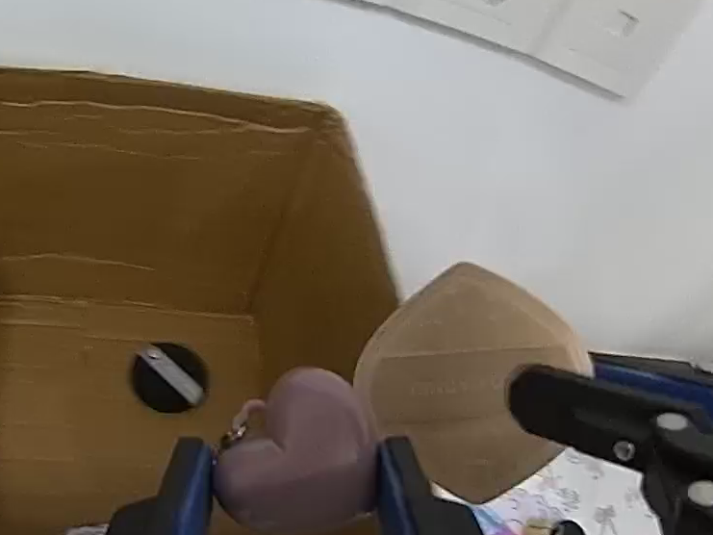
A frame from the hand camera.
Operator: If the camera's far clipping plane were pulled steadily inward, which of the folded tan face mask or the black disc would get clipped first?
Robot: the black disc
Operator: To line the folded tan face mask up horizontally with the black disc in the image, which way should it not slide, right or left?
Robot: right
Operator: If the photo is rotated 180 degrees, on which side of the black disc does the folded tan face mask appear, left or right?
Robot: left
